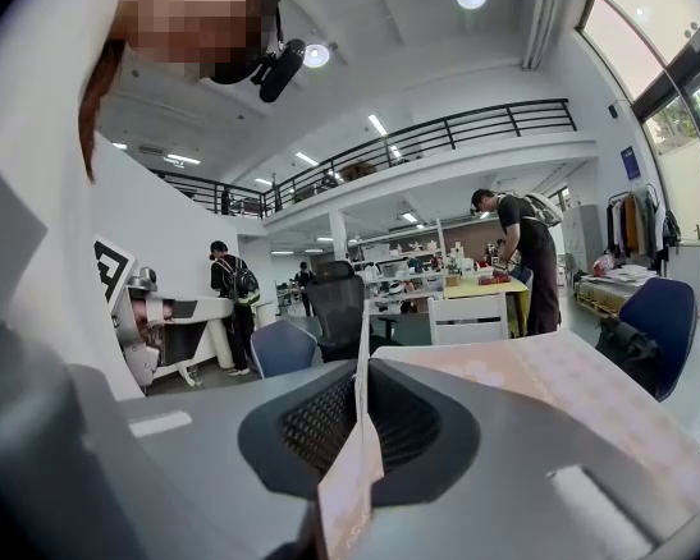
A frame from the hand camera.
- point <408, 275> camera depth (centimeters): 356
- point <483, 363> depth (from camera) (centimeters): 46
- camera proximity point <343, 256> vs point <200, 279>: point <200, 279>
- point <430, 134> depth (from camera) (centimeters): 303
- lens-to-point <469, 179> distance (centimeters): 297
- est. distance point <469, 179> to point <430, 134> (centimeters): 120
